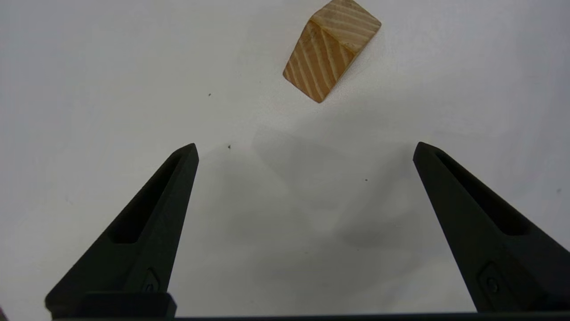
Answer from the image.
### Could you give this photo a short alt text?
Wooden block near black gripper fingers

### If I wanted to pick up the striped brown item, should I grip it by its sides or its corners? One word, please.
Sides

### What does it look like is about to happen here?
A gripper seems to be getting ready to pick up a small piece of wood.

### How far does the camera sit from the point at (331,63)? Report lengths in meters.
0.126 m.

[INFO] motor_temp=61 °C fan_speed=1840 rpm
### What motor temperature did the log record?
The log recorded a motor temperature of 61 °C.

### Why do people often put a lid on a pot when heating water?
A lid keeps heat in, so the water boils sooner.

